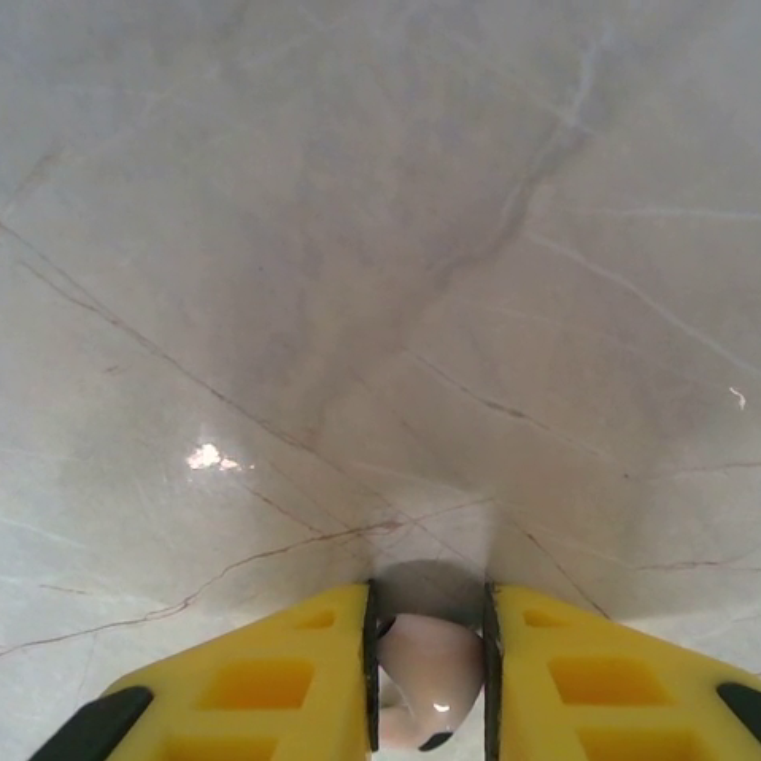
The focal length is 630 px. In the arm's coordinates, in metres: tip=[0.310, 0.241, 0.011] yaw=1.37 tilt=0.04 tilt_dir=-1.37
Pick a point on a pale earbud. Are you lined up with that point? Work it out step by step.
Pale earbud: at (432, 658)
Going straight down, the gripper lands at: (429, 619)
Offset right in the picture ≈ 0.000 m
Offset up in the picture ≈ -0.002 m
Picture right, in the arm's axes = (cos(yaw), sin(yaw)) = (cos(1.37), sin(1.37)) = (0.199, 0.980)
Picture up, in the arm's axes = (-sin(yaw), cos(yaw)) = (-0.980, 0.199)
Move = offset right · picture right + offset up · picture up = 0.000 · (0.199, 0.980) + (-0.002) · (-0.980, 0.199) = (0.002, 0.000) m
Goal = tip + move = (0.310, 0.241) + (0.002, 0.000) = (0.312, 0.241) m
Distance to move = √(0.002² + 0.000²) = 0.002 m
Lined up (within 0.02 m)? 0.002 < 0.02, so yes
